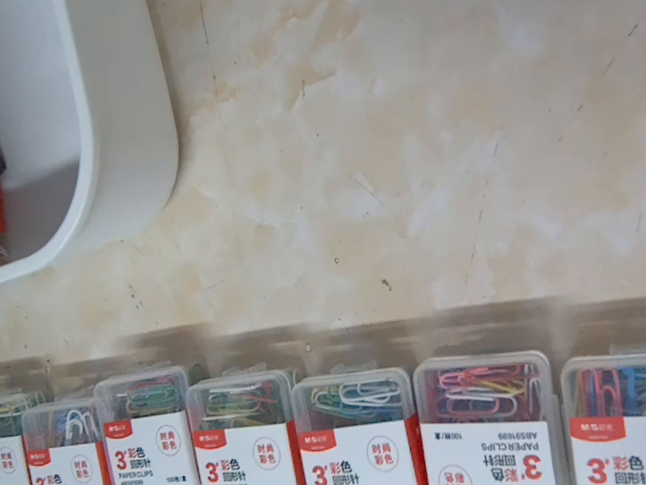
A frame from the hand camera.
1. What's the distance to point x=621, y=419 from the camera position? Roughly is fine.
19 centimetres
2. Point x=122, y=82 is how far from the camera? Roughly is fine.
26 centimetres
3. Report the depth value at point x=526, y=120. Roughly is fine.
22 centimetres
